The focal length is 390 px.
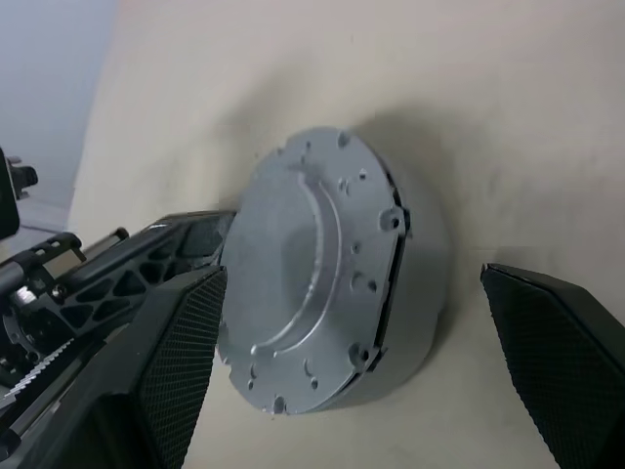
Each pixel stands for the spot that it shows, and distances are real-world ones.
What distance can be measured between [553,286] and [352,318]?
0.05m

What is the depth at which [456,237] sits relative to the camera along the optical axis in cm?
11.8

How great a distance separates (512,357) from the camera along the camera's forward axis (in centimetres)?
8.5

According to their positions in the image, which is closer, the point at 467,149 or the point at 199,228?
the point at 467,149

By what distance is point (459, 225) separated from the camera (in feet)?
0.39

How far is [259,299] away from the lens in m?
0.13

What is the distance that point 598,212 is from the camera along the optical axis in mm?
94

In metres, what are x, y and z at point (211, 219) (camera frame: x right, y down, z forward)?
(-0.043, -0.007, 0.173)

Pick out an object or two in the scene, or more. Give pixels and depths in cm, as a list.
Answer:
- lid [312,275]: 10.9 cm

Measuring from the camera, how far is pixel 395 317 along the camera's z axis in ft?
0.32

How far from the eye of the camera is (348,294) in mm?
102

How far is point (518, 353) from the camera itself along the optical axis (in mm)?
83

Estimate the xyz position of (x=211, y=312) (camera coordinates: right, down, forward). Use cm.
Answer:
(-2.2, 1.8, 8.9)

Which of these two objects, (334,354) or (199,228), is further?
(199,228)

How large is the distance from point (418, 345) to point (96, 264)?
0.424ft

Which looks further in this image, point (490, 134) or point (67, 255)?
point (67, 255)

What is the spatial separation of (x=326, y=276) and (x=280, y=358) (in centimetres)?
3.0

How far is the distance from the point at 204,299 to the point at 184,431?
2.6 centimetres
